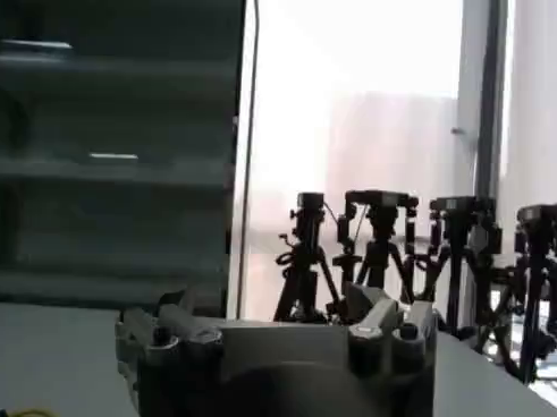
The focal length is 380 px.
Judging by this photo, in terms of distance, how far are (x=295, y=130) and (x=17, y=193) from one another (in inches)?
45.62

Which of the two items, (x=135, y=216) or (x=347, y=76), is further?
(x=347, y=76)

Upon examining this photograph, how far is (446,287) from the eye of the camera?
1.43m

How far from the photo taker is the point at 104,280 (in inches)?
47.56

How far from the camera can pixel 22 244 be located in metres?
1.44

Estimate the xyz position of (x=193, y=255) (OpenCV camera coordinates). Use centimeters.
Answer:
(-33.5, 18.4, 146.0)

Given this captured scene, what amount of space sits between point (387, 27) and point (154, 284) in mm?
1466

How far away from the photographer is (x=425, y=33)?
171.9 cm

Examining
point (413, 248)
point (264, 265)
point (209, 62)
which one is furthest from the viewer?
point (264, 265)

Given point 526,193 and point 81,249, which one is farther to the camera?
point 526,193

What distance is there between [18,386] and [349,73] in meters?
1.64

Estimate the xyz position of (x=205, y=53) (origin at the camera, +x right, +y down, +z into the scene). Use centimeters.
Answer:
(-29.5, -62.5, 151.9)

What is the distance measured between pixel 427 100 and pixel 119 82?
129.0 centimetres

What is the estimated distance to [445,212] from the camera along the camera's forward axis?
1346mm

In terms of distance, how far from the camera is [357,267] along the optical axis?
1.31 m

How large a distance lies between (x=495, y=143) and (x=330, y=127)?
2.397 feet

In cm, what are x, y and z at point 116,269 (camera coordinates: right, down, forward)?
(-60.4, 22.5, 136.6)

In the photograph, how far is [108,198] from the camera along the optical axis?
1457 mm

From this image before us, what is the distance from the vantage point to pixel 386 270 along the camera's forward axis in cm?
140.3

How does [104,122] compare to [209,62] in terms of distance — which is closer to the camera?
[209,62]

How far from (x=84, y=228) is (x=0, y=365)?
1.13m

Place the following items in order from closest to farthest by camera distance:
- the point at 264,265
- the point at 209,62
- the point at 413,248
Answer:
the point at 209,62 < the point at 413,248 < the point at 264,265

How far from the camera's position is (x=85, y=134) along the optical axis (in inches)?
58.79
